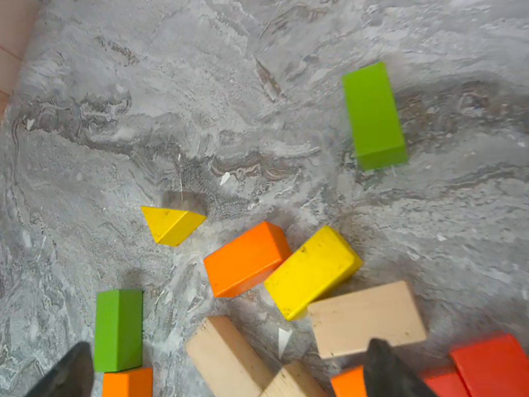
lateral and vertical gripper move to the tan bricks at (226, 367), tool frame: left: 0.2 inches and down: 5.1 inches
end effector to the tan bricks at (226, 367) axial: 3.4 inches
